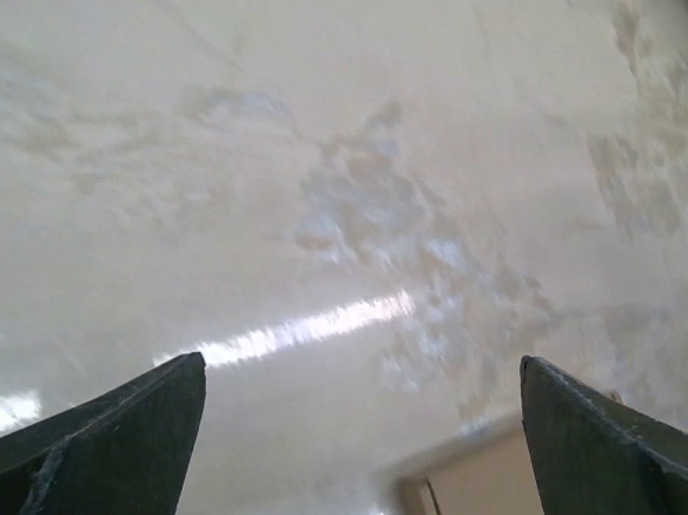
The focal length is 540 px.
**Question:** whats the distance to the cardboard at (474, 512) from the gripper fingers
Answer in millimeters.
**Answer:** Roughly 138 millimeters.

